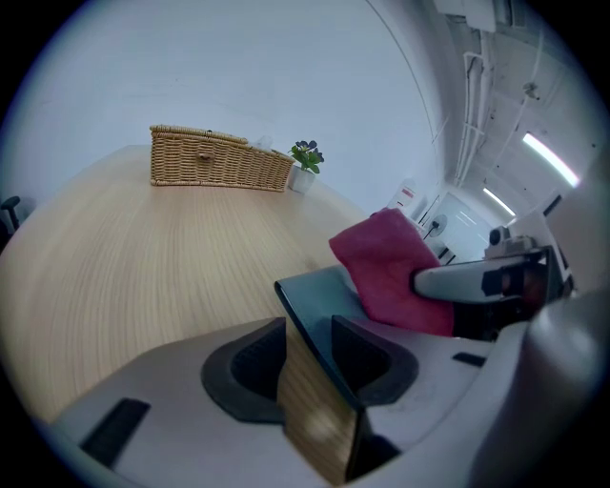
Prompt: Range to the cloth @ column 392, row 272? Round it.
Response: 12 centimetres.

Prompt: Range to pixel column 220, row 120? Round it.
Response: 50 centimetres.

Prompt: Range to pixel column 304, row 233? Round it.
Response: 24 centimetres.

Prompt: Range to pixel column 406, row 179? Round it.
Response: 169 centimetres.

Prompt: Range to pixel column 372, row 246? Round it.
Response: 12 centimetres.

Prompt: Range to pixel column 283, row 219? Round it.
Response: 25 centimetres.

